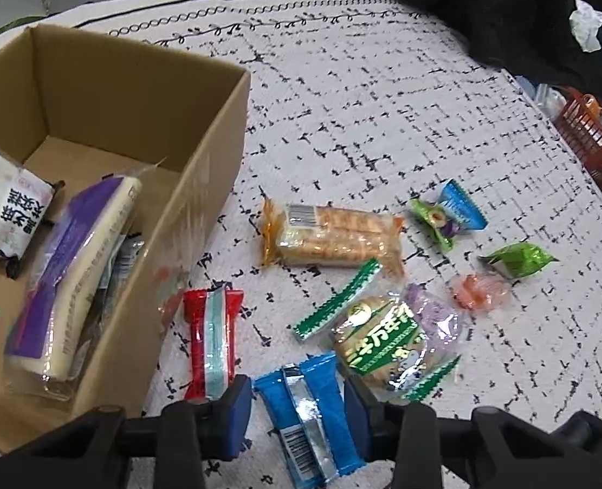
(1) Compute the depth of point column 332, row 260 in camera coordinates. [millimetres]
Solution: 245 mm from the camera.
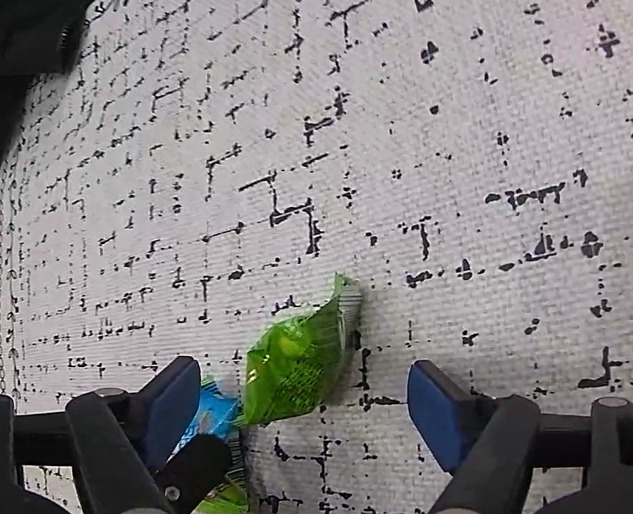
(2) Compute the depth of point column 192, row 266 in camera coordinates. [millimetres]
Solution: 253 mm from the camera.
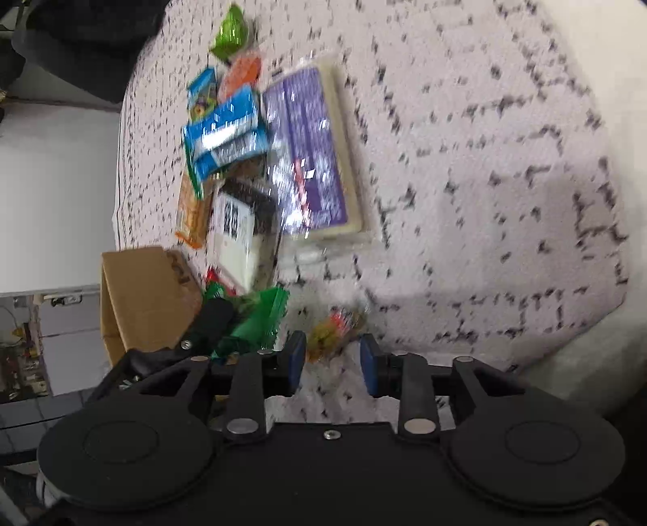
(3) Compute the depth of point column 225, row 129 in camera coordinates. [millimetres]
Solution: 162 mm from the camera.
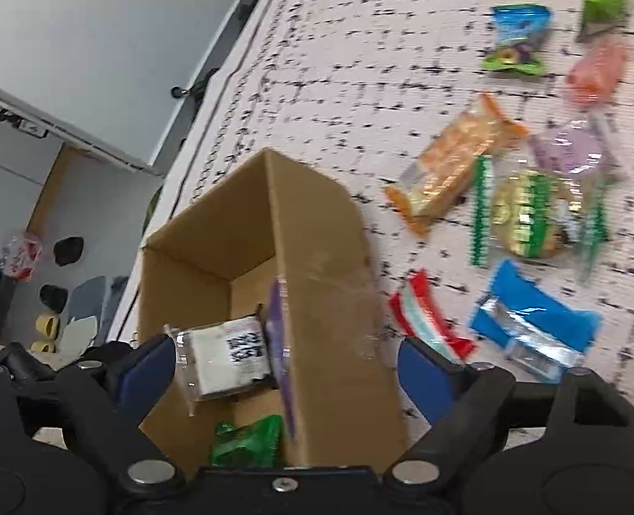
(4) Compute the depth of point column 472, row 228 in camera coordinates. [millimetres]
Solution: 269 mm from the camera.
